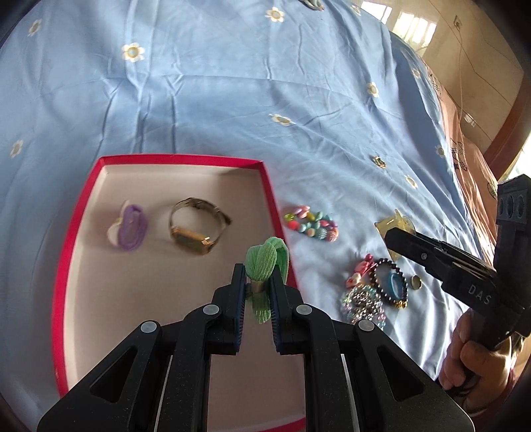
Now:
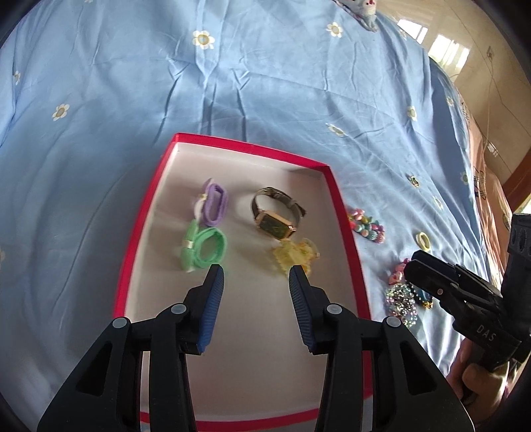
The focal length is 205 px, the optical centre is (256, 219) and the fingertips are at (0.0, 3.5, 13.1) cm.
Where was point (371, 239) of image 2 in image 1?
[320, 238]
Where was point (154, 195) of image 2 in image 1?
[80, 225]
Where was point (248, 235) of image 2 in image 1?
[167, 254]
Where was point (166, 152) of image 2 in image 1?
[90, 179]
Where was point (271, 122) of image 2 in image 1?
[203, 125]
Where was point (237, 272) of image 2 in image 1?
[156, 295]
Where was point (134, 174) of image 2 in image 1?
[69, 205]
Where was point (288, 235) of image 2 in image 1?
[207, 249]
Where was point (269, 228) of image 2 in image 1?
[186, 244]
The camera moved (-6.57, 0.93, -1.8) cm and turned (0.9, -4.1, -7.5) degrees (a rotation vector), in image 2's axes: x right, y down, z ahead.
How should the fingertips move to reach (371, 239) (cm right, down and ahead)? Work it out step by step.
Match in image 1: (320, 238)
Lens distortion: too large to triangulate
Depth by eye ≈ 23.7 cm
Right of the camera ≈ 15.1 cm
Down from the camera ≈ 2.6 cm
Offset = (right, down, depth) - fingertips = (15.1, 2.6, 23.7) - (0.0, 3.5, 13.1) = (15.1, -0.9, 10.6) cm
Would the fingertips close on that exact spot? no
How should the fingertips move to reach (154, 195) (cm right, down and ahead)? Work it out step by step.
Match in image 1: (80, 225)
Lens distortion: too large to triangulate
Depth by eye ≈ 18.0 cm
Right of the camera ≈ -9.9 cm
Down from the camera ≈ -2.3 cm
Offset = (right, down, depth) - fingertips = (-9.9, -2.3, 18.0) - (0.0, 3.5, 13.1) = (-9.9, -5.8, 4.9) cm
Would the fingertips close on that exact spot? no
